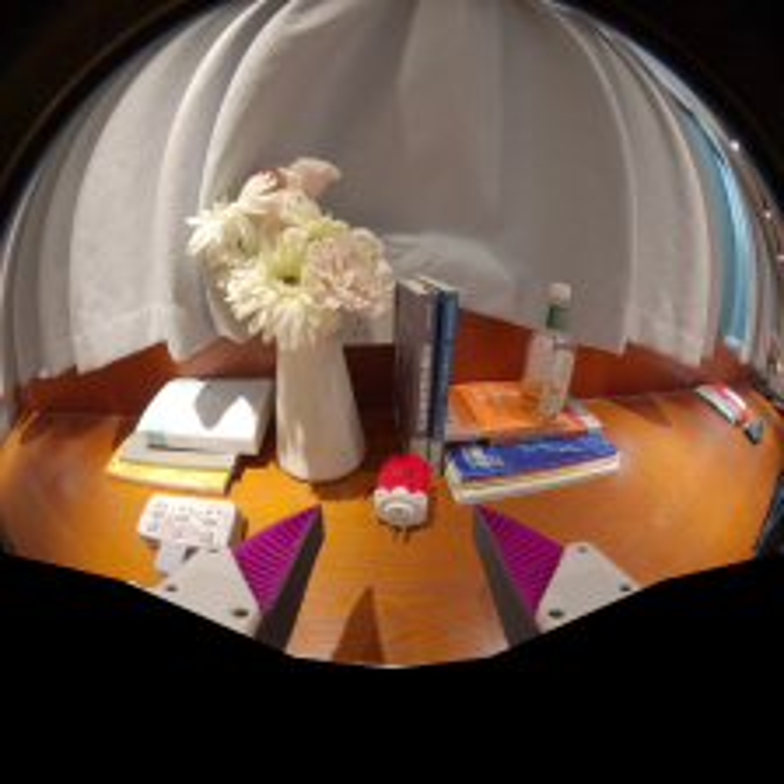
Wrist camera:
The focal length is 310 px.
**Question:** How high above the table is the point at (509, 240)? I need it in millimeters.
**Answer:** ~309 millimeters.

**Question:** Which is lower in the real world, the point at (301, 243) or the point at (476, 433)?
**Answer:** The point at (476, 433).

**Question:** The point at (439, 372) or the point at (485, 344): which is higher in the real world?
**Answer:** The point at (439, 372).

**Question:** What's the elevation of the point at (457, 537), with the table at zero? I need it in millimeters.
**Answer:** ~0 millimeters.

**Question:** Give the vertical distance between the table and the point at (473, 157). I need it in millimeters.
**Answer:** ~447 millimeters.

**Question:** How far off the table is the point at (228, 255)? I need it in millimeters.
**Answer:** ~291 millimeters.

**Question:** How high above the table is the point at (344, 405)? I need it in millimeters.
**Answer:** ~96 millimeters.

